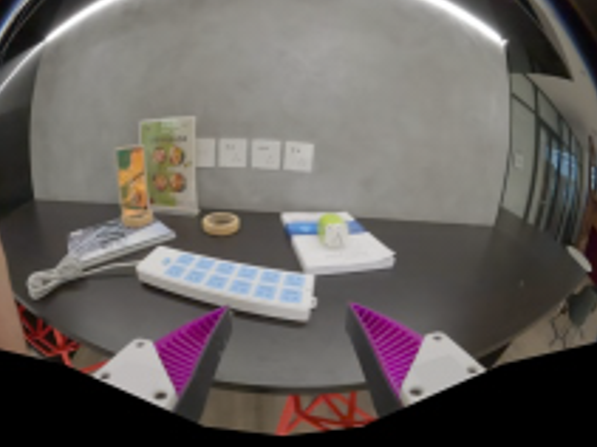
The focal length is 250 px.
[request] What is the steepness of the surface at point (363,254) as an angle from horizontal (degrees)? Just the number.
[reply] 3
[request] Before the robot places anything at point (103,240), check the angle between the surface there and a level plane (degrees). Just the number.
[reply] 1
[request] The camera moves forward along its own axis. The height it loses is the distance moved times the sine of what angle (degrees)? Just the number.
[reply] 22
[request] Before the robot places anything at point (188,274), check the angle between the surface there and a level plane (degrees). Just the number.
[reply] 1
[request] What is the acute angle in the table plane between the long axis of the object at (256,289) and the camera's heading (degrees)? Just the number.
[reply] 85
